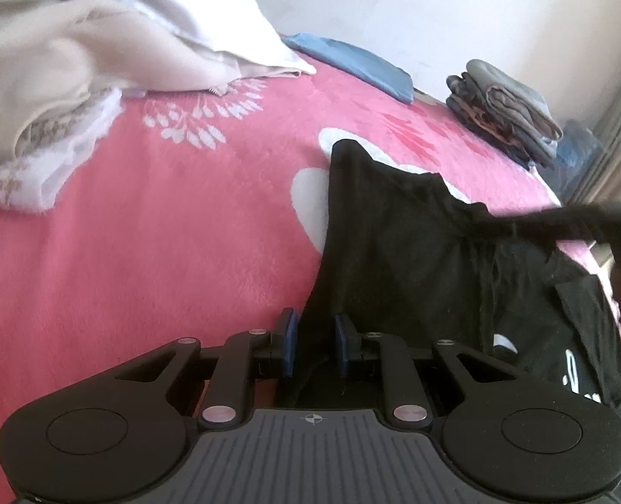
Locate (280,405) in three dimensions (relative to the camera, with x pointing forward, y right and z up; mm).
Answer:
(121, -12, -63)

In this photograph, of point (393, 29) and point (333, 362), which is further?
point (393, 29)

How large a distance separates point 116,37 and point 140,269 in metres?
0.19

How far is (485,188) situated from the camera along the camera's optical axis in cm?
40.8

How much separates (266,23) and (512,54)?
1.43m

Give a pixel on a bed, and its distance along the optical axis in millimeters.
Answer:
(150, 237), 157 millimeters

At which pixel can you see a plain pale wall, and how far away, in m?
(465, 17), 1.056 m

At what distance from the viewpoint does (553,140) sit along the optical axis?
544mm

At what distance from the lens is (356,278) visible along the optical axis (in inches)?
7.41

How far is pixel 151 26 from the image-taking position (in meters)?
0.19

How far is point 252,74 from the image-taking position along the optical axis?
0.35 meters

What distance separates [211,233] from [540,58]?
1.77m

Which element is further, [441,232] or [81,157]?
[441,232]

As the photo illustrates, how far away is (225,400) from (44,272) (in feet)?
0.41

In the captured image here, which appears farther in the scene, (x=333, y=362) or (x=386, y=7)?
(x=386, y=7)

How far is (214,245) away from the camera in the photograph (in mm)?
170

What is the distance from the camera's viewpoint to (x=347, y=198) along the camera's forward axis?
23.2 cm

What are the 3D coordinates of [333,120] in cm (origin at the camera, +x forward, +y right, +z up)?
(34.9, 2.6, 15.2)

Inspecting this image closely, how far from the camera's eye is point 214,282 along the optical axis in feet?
0.51
